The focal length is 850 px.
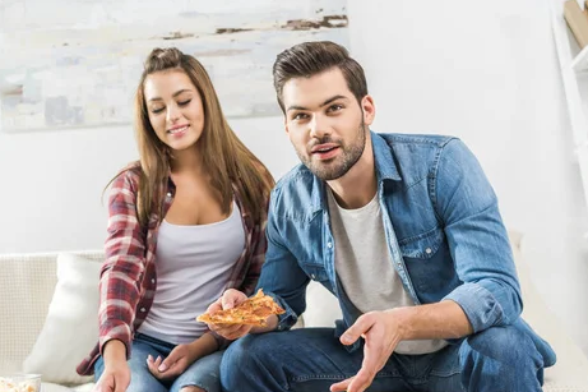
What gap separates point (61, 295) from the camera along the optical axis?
2.41 metres

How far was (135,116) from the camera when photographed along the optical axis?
215cm

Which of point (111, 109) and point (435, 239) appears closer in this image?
point (435, 239)

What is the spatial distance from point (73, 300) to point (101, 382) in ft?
2.65

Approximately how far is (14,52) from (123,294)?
4.46 ft

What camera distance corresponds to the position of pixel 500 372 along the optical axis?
4.74 feet

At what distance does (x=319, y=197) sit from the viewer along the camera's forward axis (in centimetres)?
177

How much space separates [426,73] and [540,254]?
0.70 metres

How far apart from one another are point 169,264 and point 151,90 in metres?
0.44

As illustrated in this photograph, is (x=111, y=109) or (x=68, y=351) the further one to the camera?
(x=111, y=109)

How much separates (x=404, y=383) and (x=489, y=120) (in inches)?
51.9

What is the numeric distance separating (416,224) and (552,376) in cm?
44

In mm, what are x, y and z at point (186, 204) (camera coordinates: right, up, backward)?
(-270, -23, -2129)

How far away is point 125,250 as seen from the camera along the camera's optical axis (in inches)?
78.6

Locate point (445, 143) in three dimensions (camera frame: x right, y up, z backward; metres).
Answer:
(0.30, 0.10, -1.71)

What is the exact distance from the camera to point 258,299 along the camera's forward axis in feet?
5.48

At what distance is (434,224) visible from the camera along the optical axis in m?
1.68

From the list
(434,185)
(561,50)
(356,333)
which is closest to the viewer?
(356,333)

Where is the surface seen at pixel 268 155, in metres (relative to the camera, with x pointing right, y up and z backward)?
(-0.09, 0.14, -2.84)

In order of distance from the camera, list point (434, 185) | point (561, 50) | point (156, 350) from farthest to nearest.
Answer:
point (561, 50)
point (156, 350)
point (434, 185)

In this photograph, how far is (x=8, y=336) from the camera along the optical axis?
249 centimetres

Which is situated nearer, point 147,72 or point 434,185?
point 434,185

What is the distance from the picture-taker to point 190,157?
7.16ft
